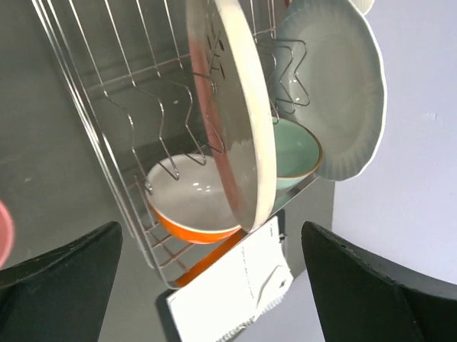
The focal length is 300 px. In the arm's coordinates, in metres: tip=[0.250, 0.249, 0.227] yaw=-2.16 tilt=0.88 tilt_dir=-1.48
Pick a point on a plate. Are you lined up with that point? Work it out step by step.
Plate: at (340, 72)
Going straight down, the gripper lands at: (63, 149)
Offset right in the picture: about 0.235 m
Offset up in the picture: about 0.073 m
Picture right, in the arm's axes = (cos(yaw), sin(yaw)) = (cos(-2.16), sin(-2.16)) = (-0.556, -0.831)
Picture up, in the arm's axes = (-sin(yaw), cos(yaw)) = (0.831, -0.556)
Move = offset right * picture right + offset up * picture up = 0.235 * (-0.556, -0.831) + 0.073 * (0.831, -0.556) = (-0.070, -0.236) m
Target = tip + move = (0.250, 0.249) + (-0.070, -0.236) = (0.180, 0.013) m
Distance to move = sqrt((-0.070)^2 + (-0.236)^2) = 0.246 m
Lined up (within 0.02 m)? 0.246 >= 0.02, so no
